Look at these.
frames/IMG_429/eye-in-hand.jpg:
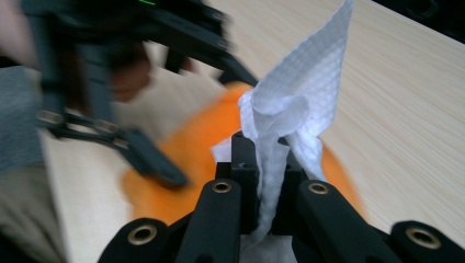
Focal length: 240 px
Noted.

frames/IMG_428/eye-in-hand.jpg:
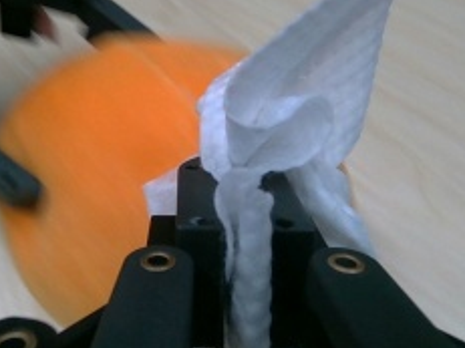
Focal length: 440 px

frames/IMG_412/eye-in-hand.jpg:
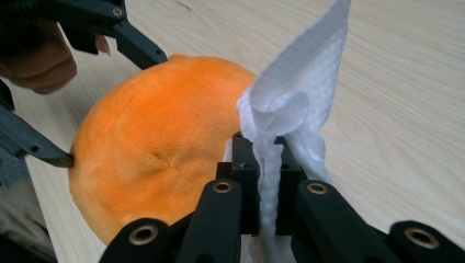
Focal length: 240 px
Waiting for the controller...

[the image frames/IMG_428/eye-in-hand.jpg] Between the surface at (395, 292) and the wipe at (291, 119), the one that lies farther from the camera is the wipe at (291, 119).
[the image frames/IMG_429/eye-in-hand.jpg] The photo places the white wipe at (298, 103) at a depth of 96 millimetres.
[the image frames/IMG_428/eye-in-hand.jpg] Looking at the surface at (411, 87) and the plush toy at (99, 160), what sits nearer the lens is the plush toy at (99, 160).
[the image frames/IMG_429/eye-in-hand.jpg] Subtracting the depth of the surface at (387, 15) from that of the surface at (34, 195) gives -177 millimetres.
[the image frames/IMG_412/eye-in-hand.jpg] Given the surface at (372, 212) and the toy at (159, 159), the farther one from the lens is the surface at (372, 212).
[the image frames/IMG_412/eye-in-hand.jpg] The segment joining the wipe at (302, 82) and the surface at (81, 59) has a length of 320 millimetres.
